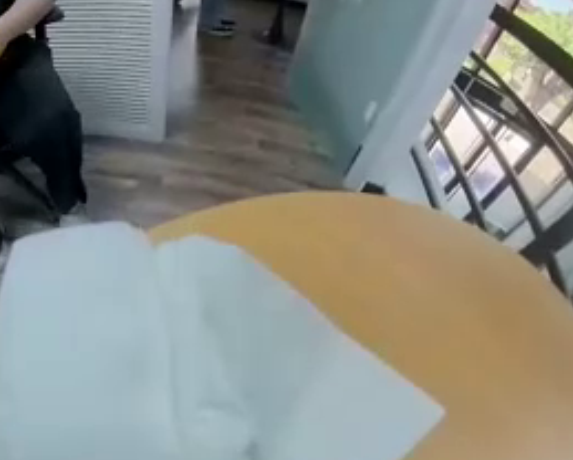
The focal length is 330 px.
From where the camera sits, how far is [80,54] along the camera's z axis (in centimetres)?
115.8

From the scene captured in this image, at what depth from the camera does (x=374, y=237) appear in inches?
12.63

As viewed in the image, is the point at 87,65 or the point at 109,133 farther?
the point at 109,133

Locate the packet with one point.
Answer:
[111, 452]

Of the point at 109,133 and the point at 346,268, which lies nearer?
the point at 346,268

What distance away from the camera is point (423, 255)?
1.095 feet

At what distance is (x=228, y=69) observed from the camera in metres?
2.17

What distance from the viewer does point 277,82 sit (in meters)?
2.19

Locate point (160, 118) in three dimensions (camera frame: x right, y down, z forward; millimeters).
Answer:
(-493, -499, 1406)

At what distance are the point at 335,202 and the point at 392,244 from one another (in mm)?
62

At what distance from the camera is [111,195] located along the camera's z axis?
1221 mm

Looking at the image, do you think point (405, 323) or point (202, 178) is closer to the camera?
point (405, 323)

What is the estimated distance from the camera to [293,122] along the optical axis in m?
1.89

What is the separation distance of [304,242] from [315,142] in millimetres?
1601

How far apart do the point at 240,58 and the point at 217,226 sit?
2.38m

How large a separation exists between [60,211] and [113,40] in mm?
685

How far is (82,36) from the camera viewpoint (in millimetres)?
1111

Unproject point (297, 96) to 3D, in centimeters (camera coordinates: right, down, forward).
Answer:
(9.2, -75.8, 206.2)
